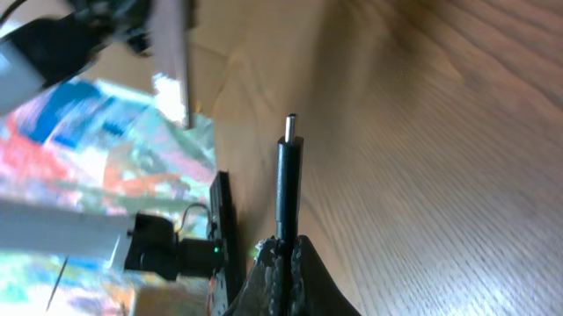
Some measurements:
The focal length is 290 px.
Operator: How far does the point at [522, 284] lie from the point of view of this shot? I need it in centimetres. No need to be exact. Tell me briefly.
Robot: The camera is separated from the point at [522, 284] by 15 centimetres.
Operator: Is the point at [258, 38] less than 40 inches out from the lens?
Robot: yep
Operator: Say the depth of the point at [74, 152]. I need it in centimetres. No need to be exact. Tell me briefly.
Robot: The camera is separated from the point at [74, 152] by 93 centimetres.
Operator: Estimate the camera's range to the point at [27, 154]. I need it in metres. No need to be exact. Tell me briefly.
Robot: The distance between the lens and the point at [27, 154] is 0.90 metres.
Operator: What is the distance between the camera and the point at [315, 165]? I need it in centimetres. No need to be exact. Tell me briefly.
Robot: Seen from the camera, the point at [315, 165] lies at a depth of 34 centimetres.
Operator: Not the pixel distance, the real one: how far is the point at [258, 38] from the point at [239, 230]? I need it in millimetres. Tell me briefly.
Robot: The straight-line distance between the point at [258, 38] and the point at [239, 230] is 444 millimetres.
